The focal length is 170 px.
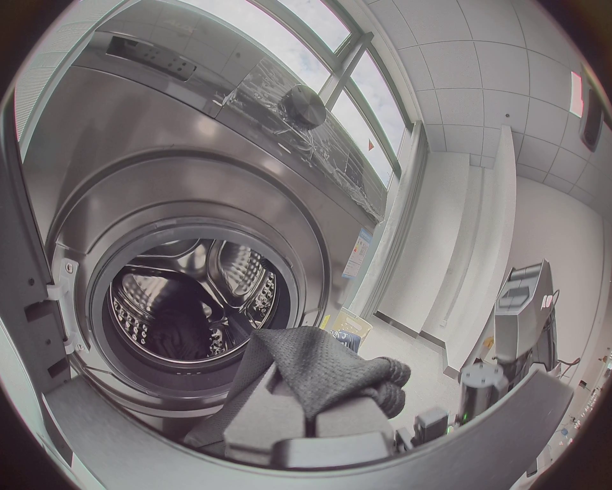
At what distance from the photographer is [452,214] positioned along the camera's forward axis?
1725mm

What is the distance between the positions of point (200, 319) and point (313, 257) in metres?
0.353

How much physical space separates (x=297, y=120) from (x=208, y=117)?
0.103 meters

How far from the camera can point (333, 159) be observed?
230 millimetres

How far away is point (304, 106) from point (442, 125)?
2.630 meters

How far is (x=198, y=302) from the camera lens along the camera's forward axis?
0.396 m

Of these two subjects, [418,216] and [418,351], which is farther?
[418,216]

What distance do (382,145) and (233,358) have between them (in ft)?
6.497

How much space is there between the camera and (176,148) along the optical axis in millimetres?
118

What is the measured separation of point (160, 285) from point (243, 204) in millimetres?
392

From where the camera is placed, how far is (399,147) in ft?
5.976

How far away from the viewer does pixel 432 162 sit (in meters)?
1.977

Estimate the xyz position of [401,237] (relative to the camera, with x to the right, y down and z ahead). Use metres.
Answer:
(1.167, -0.095, 1.883)

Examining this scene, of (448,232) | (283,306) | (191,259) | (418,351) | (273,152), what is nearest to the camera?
(273,152)

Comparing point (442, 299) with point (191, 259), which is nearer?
point (191, 259)

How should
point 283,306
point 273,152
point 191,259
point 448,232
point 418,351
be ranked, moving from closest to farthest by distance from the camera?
1. point 273,152
2. point 283,306
3. point 191,259
4. point 418,351
5. point 448,232

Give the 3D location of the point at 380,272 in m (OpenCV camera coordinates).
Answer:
(0.801, 0.306, 1.716)

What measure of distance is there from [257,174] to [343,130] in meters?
0.170

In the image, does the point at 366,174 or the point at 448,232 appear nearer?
the point at 366,174

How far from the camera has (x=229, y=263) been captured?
0.468 meters

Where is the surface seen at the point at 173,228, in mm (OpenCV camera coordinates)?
(-134, -16, 139)

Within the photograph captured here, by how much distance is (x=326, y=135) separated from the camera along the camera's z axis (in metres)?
0.214

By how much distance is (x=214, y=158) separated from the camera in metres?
0.145
